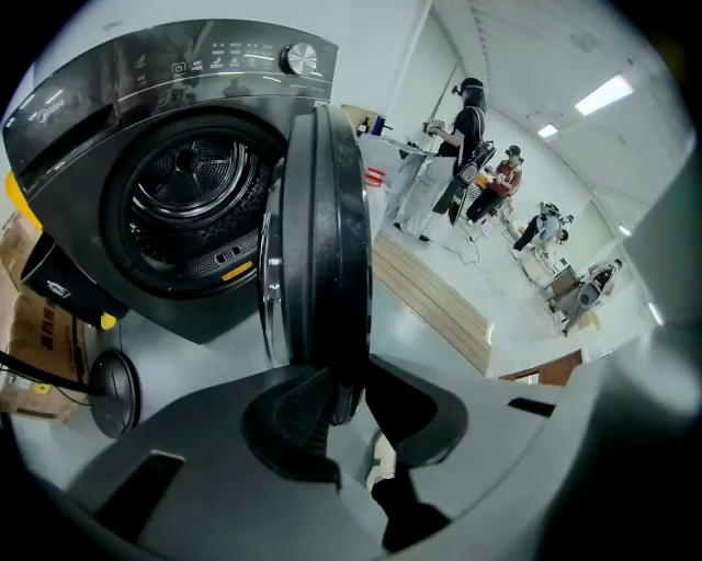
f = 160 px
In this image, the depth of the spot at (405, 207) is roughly 167.6 cm.
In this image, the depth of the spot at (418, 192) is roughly 146.1 cm.
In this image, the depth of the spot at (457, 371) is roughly 73.7 cm.
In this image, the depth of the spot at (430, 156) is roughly 129.0 cm.
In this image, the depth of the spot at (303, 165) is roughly 7.8 cm.
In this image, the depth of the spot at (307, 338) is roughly 9.0 cm.
